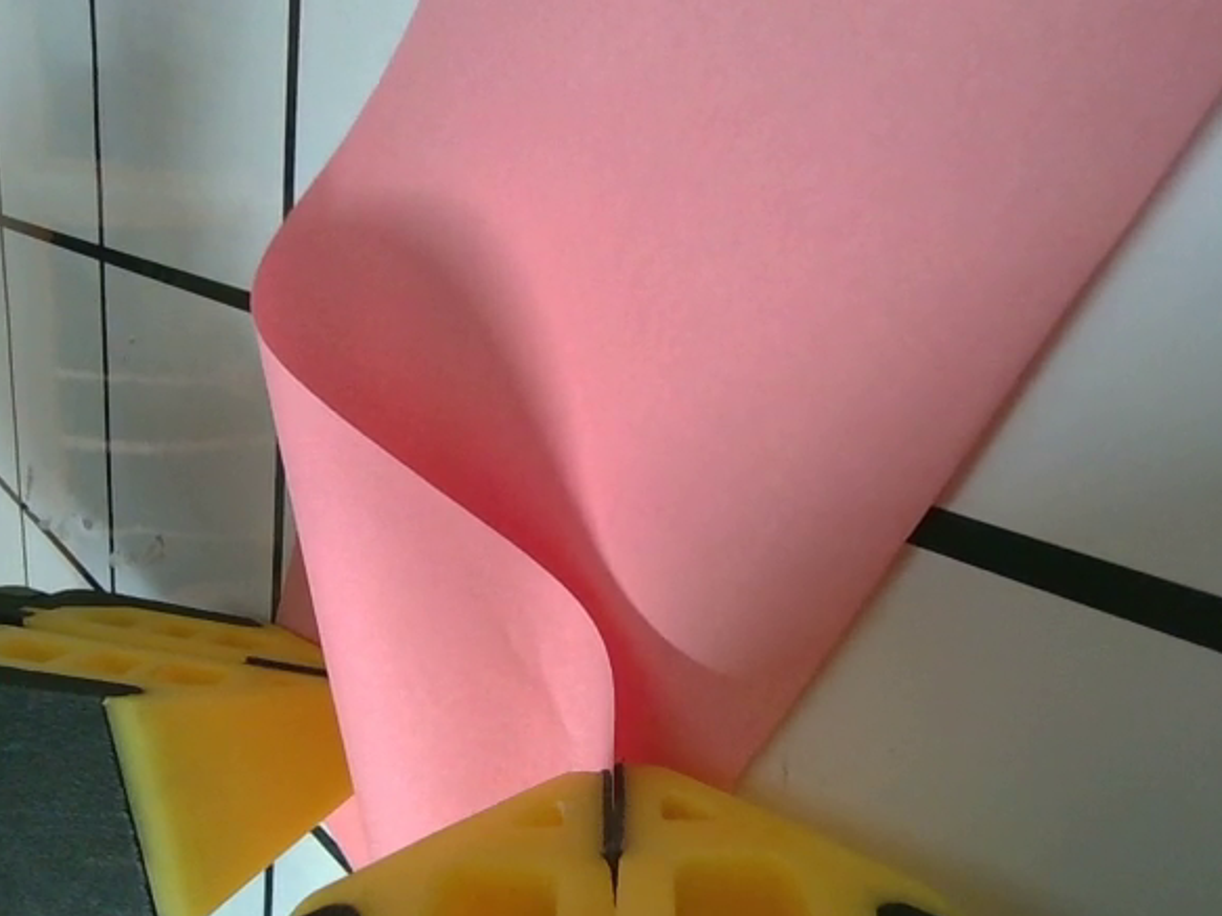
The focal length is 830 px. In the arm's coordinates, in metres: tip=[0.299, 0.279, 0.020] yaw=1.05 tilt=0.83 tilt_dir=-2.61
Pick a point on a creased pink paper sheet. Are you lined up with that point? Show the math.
Creased pink paper sheet: at (650, 302)
Spot straight below the gripper: (665, 792)
Error right in the image ≈ 0.002 m
Error up in the image ≈ 0.057 m
Image right, in the arm's axes = (cos(yaw), sin(yaw)) = (cos(1.05), sin(1.05)) = (0.498, 0.867)
Image up, in the arm's axes = (-sin(yaw), cos(yaw)) = (-0.867, 0.498)
Move = error right × image right + error up × image up = 0.002 × (0.498, 0.867) + 0.057 × (-0.867, 0.498) = (-0.048, 0.030) m
Target = tip + move = (0.299, 0.279) + (-0.048, 0.030) = (0.251, 0.309) m
Distance to move = √((-0.048)² + 0.030²) = 0.057 m
Lined up (within 0.02 m)? 0.057 ≥ 0.02, so no
